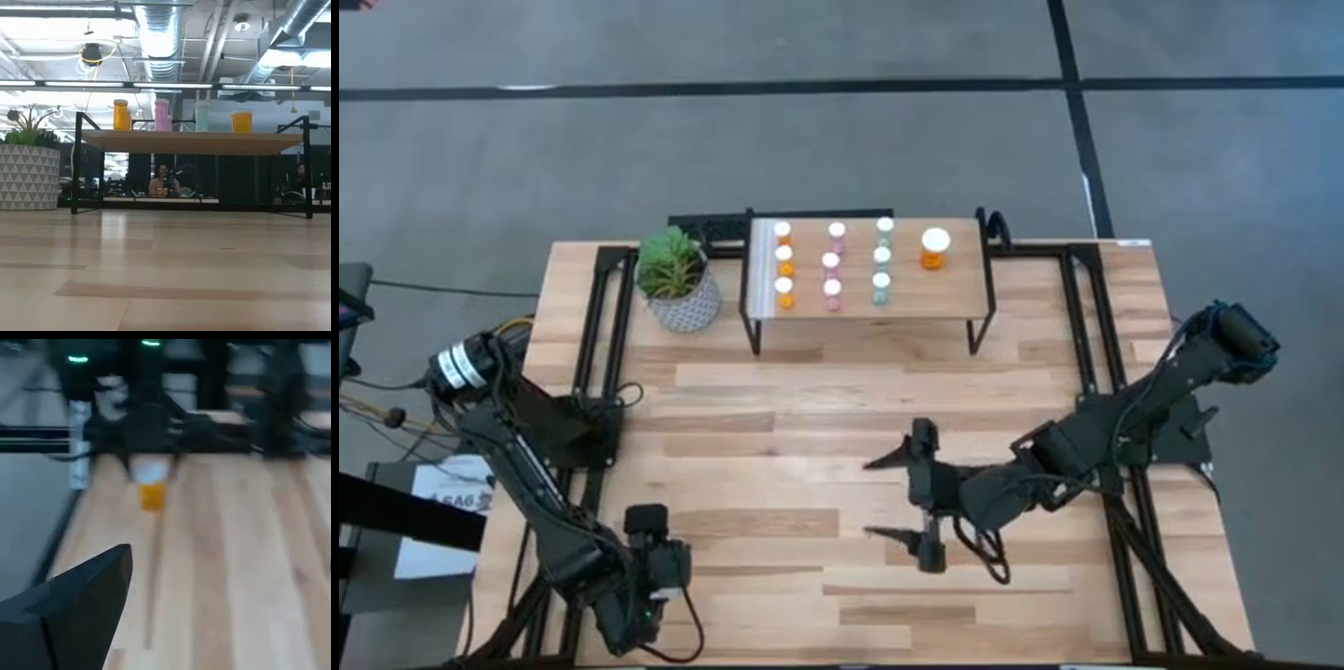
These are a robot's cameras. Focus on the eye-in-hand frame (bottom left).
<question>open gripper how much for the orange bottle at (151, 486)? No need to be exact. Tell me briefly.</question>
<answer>The orange bottle at (151, 486): about 0.04 metres.</answer>
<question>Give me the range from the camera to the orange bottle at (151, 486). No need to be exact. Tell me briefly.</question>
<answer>It's 0.45 metres away.</answer>
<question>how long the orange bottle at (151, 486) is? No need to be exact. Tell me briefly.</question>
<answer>Around 0.08 metres long.</answer>
